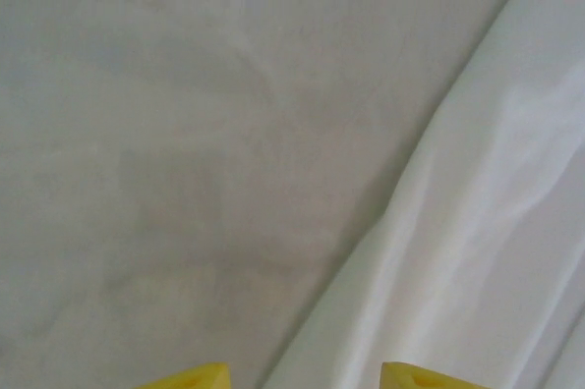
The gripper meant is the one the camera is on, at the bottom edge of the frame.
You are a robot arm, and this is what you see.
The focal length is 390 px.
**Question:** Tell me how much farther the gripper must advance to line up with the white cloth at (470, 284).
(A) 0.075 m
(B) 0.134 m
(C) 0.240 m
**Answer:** (A)

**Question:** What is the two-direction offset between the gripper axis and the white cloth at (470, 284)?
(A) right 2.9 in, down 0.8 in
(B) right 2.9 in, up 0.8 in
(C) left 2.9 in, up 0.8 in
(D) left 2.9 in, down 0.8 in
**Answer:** (A)

